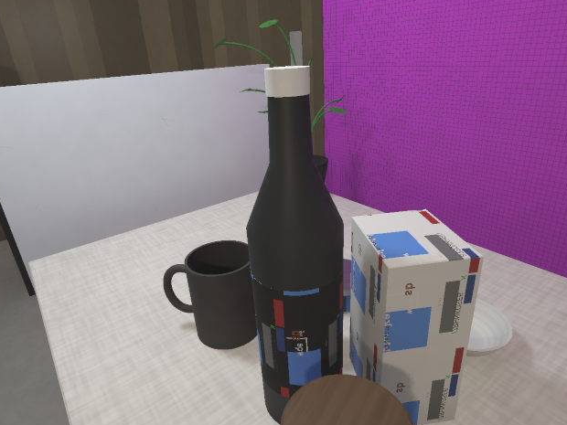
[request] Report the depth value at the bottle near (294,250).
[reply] 0.26 metres
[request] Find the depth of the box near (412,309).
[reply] 0.28 metres
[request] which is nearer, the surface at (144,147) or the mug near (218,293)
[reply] The mug near (218,293)
